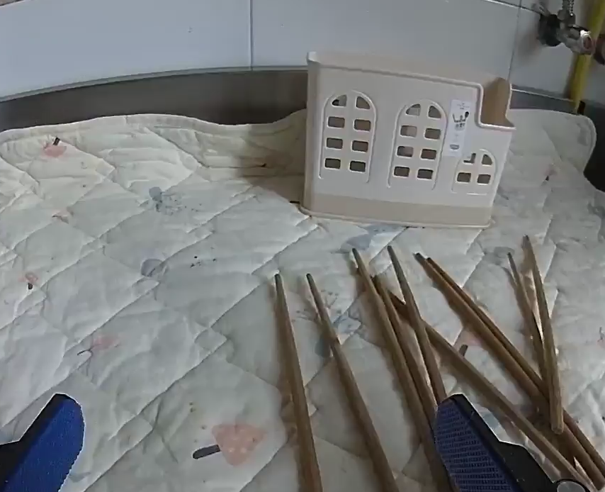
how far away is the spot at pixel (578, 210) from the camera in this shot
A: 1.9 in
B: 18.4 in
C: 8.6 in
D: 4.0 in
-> B
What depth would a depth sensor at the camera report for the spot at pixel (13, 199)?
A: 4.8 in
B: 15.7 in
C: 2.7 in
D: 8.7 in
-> B
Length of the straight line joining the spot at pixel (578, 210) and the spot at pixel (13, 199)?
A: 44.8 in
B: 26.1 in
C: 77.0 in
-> B
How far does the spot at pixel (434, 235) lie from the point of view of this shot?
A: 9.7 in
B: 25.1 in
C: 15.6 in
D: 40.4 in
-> C
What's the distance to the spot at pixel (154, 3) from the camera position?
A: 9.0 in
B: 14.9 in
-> B
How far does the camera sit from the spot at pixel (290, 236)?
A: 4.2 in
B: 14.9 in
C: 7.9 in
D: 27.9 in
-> B
